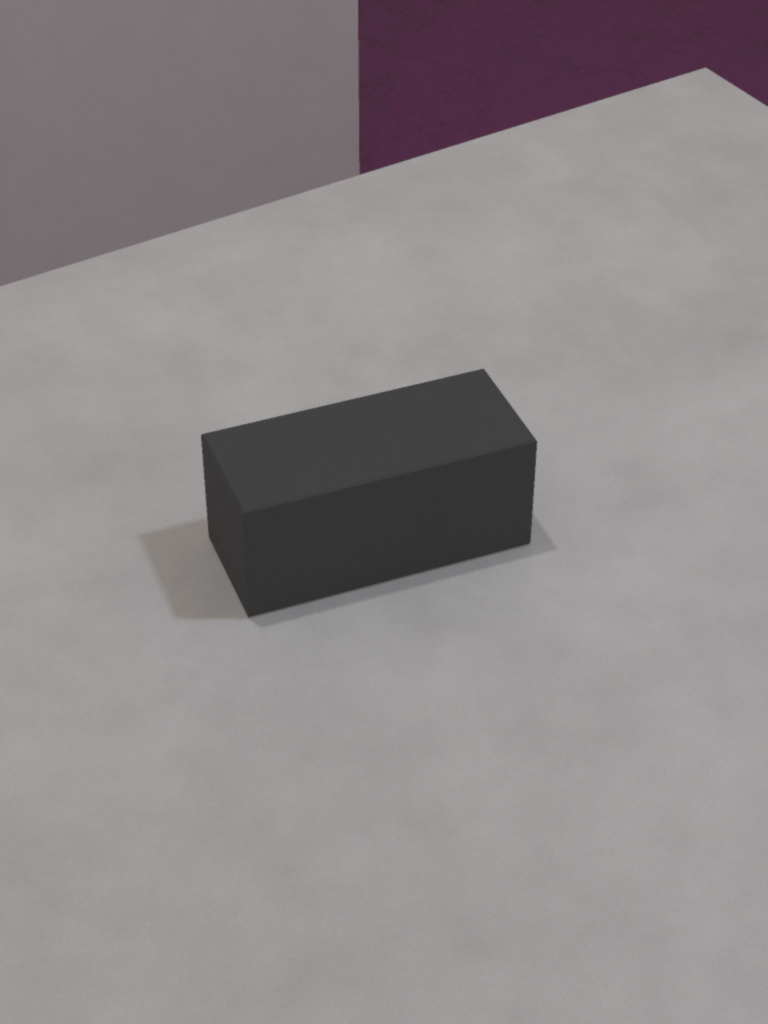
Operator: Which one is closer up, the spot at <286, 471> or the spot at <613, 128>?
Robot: spot at <286, 471>
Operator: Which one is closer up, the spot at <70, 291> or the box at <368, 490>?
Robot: box at <368, 490>
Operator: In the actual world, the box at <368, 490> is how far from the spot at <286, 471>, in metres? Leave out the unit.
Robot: 0.028
